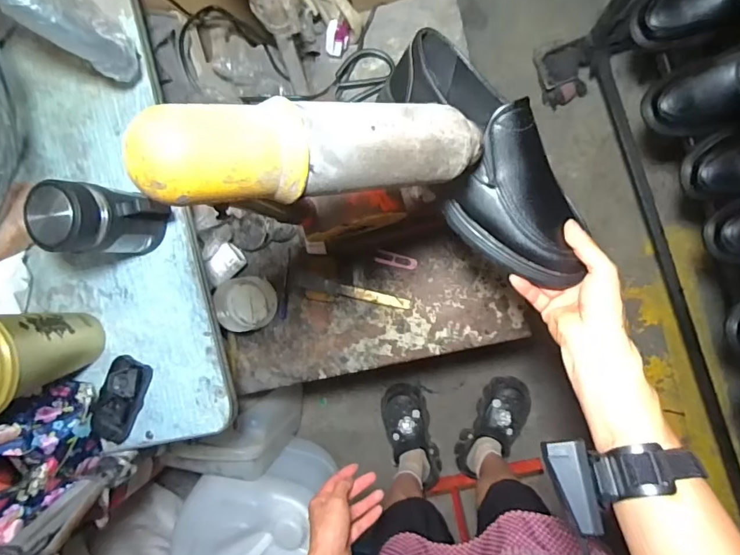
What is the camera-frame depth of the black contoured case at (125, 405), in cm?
62.1
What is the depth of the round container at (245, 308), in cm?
76.6
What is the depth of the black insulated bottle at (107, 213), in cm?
54.5
